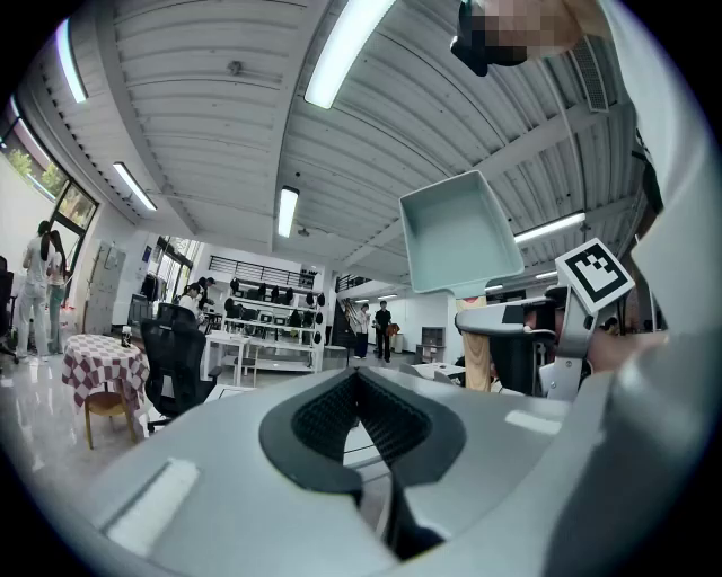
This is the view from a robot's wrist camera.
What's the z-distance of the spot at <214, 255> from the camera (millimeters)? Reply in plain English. Seen from the camera, the spot at <214, 255> lies at a depth of 6253 mm.
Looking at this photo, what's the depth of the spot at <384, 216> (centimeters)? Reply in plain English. Measured from the camera, the spot at <384, 216> is 258 cm away.
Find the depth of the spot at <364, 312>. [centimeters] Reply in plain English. The range from the camera to the spot at <364, 312> is 453 cm.
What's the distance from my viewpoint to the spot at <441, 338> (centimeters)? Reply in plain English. Relative to the camera, the spot at <441, 338> sits at a depth of 484 cm.
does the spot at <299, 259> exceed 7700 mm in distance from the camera nope
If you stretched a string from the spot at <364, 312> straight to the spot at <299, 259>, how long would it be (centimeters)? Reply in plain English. The direct distance between the spot at <364, 312> and the spot at <299, 259> works out to 219 cm.
